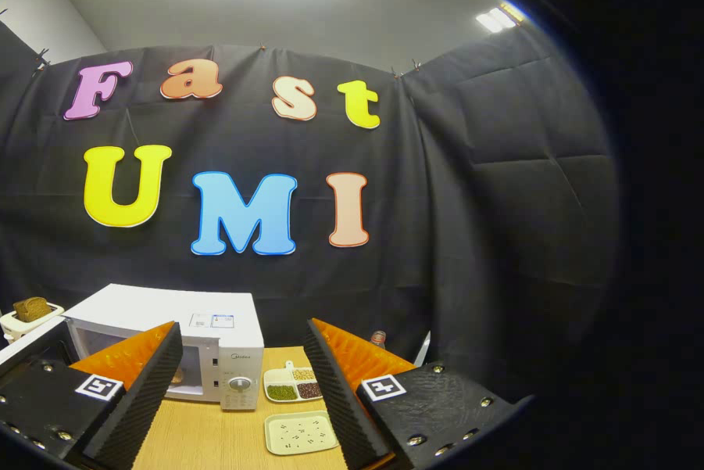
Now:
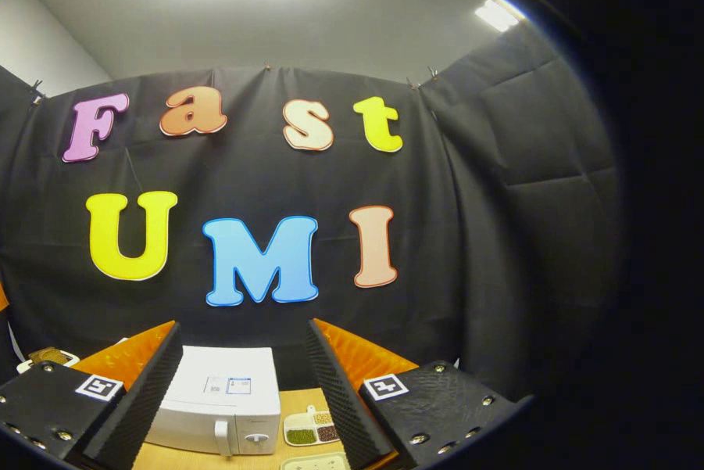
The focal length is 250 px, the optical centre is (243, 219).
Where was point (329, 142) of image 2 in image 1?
[312, 114]
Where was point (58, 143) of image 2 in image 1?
[61, 103]
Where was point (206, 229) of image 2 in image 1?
[196, 180]
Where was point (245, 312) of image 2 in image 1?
[227, 261]
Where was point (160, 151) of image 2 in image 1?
[158, 111]
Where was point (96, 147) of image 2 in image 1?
[98, 106]
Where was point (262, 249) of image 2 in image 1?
[246, 202]
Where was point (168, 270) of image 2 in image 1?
[157, 218]
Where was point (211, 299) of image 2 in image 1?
[195, 248]
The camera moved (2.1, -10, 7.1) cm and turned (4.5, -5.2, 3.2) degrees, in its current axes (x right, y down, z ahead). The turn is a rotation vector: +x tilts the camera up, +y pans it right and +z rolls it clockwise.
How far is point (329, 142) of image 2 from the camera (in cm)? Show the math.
In image 1: (312, 114)
Lens distortion: too large to triangulate
Estimated depth ≈ 77.9 cm
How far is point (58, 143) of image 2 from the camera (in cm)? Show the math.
In image 1: (61, 103)
Lens distortion: too large to triangulate
Estimated depth ≈ 71.1 cm
